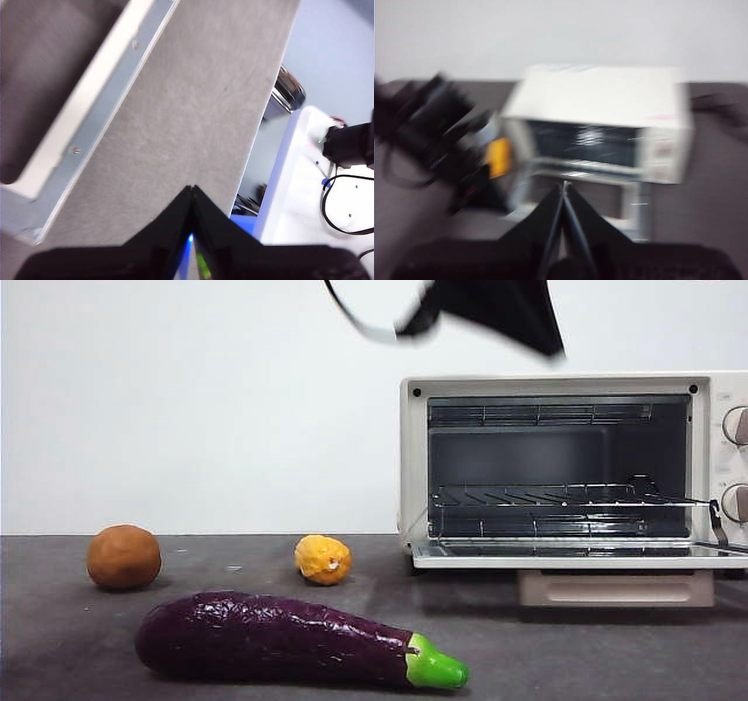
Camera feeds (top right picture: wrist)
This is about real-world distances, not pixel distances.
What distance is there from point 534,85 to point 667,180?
36.5cm

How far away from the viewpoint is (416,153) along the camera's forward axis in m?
0.36

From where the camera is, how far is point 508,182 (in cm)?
67.1

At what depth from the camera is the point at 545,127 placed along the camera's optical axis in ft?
1.81

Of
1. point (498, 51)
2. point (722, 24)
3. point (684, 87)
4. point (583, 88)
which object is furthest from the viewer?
point (498, 51)

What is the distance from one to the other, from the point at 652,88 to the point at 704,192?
266 millimetres

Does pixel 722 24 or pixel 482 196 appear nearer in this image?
pixel 482 196

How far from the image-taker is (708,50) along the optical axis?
2.640 feet

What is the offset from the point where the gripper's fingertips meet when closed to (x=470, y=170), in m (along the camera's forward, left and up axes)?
(0.263, 0.143, -0.021)

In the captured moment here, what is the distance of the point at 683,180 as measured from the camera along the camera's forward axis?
0.63m

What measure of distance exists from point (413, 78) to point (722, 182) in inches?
45.87

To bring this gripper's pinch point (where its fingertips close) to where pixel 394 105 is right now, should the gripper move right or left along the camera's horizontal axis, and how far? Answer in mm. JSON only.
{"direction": "left", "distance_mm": 218}

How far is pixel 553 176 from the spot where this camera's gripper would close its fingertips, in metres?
0.54

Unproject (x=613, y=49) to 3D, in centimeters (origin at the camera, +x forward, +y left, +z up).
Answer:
(85.6, -15.6, 29.2)

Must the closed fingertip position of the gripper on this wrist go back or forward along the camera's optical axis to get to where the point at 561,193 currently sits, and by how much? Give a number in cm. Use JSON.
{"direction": "back", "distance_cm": 1.8}

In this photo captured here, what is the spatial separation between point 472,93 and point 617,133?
0.66 m

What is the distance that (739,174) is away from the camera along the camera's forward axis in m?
0.62

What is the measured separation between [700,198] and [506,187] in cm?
45.3

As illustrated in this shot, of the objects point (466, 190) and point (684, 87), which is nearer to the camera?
point (466, 190)

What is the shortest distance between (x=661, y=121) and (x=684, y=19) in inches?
17.36

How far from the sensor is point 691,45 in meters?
0.80

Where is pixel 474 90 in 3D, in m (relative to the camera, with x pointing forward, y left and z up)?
(0.984, 0.341, 0.181)

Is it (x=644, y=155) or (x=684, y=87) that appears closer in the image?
(x=644, y=155)

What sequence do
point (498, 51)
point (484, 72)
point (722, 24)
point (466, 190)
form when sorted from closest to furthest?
point (466, 190) → point (722, 24) → point (498, 51) → point (484, 72)

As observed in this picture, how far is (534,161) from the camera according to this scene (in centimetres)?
65.8

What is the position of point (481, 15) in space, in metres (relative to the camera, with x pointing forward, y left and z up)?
(0.853, 0.272, 0.400)

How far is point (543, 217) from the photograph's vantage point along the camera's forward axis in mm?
93
